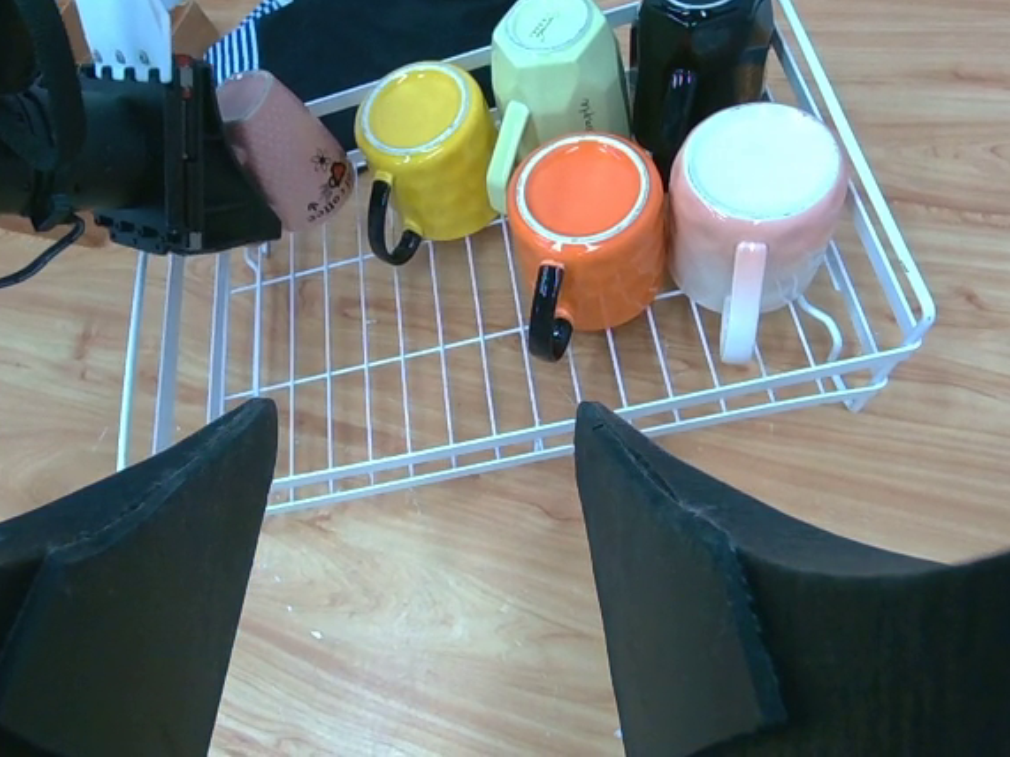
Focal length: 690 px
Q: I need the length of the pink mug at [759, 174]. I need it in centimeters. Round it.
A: 12 cm
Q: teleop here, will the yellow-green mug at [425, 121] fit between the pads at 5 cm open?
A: nope
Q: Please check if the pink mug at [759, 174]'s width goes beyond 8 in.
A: nope
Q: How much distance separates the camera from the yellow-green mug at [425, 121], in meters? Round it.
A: 0.42 m
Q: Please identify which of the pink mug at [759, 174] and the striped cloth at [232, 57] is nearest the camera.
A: the pink mug
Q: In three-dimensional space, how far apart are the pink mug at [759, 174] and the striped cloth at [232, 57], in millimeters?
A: 530 mm
